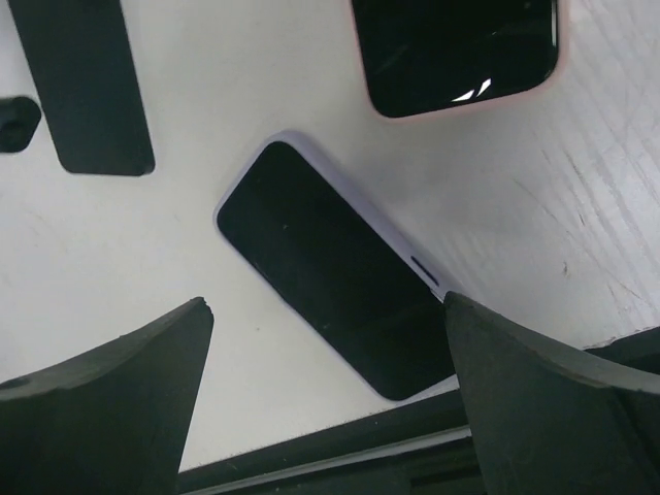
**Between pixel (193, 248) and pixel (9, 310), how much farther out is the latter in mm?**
In this image, pixel (9, 310) is behind pixel (193, 248) by roughly 115 mm.

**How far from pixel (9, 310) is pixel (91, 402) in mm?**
Measured in 3D, the distance from pixel (91, 402) to pixel (9, 310) is 381 mm.

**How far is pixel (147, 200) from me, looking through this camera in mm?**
The range from the camera to pixel (147, 200) is 246 mm.

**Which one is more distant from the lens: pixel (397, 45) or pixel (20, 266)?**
Between pixel (397, 45) and pixel (20, 266), the more distant from the lens is pixel (20, 266).

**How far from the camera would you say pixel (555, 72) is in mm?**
Pixel (555, 72) has a depth from the camera of 140 mm.

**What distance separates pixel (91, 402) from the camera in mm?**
The distance between the lens and pixel (91, 402) is 74 mm.

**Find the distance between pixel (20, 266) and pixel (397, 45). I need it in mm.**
Between pixel (20, 266) and pixel (397, 45), the distance is 343 mm.

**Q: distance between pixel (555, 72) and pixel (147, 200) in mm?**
distance from pixel (555, 72) to pixel (147, 200) is roughly 221 mm

